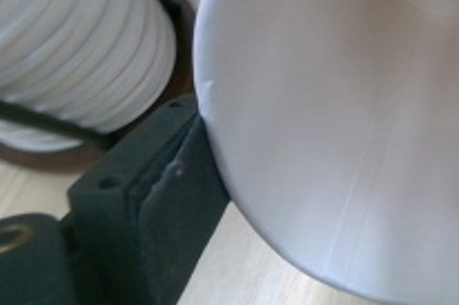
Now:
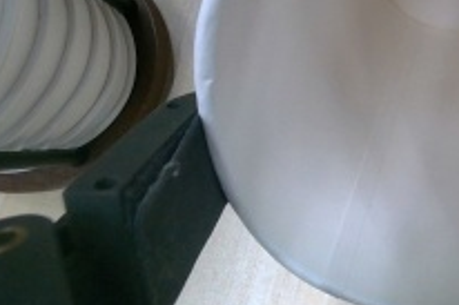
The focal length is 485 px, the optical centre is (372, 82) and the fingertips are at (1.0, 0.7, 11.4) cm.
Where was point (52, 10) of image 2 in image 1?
out of view
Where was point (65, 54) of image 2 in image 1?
[121, 34]
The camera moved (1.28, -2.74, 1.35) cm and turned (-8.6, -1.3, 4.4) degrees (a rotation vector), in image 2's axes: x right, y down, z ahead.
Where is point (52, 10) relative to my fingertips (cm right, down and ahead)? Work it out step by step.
Same point in image 1: out of view, so can't triangulate
Depth by eye ≈ 15.3 cm
Right of the camera = (x - centre x) · depth / focal length = (52 - 372) · 15.3 / 485 = -10.1 cm
Down from the camera = (y - centre y) · depth / focal length = (10 - 82) · 15.3 / 485 = -2.3 cm
From the fingertips = (right, down, depth) - fingertips = (-10.1, -2.3, 15.3) - (1.0, 0.7, 11.4) = (-11.1, -3.0, 3.9) cm
Would closing now pinch that exact spot? no
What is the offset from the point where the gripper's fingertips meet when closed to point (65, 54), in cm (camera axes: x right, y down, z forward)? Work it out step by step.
Same point in image 1: (121, 34)
Lens distortion: small
Corrected for the turn = (121, 34) rotated by (8.6, 1.3, -4.4) degrees = (123, -21)
Shift in y = -21 - 54 = -75 px
Pixels from centre = -21 - 82 = -103 px
Depth = (focal length · move down - pixels from centre · move ahead) / shift = (485 · (-2.74) - (-103) · 1.35) / (-75) = (-1328.9 - (-139.05)) / (-75) = -1189.85 / (-75) = 15.9 cm
Right of the camera = (x - centre x) · depth / focal length = (65 - 372) · 15.9 / 485 = -10.1 cm
Down from the camera = (y - centre y) · depth / focal length = (54 - 82) · 15.9 / 485 = -0.9 cm
From the fingertips = (right, down, depth) - fingertips = (-10.1, -0.9, 15.9) - (1.0, 0.7, 11.4) = (-11.1, -1.6, 4.5) cm
Would closing now pinch that exact spot? no
